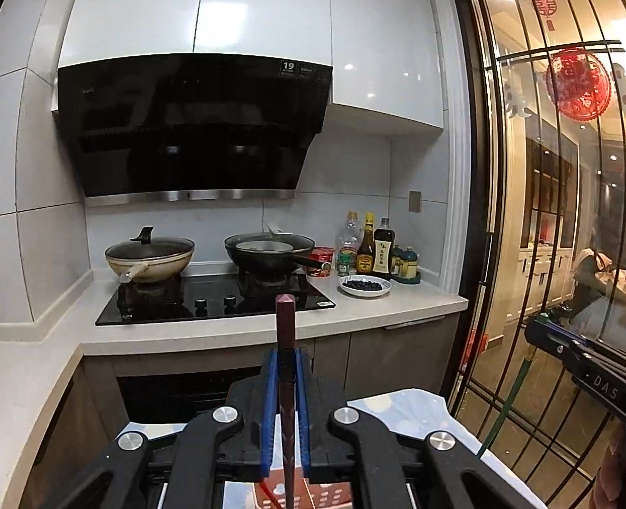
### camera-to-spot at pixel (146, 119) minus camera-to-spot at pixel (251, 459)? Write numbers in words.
Twenty-nine inches

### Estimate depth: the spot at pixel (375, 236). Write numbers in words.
Fifty inches

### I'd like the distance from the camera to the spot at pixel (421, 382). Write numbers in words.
Forty-five inches

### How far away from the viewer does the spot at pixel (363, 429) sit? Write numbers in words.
Three inches

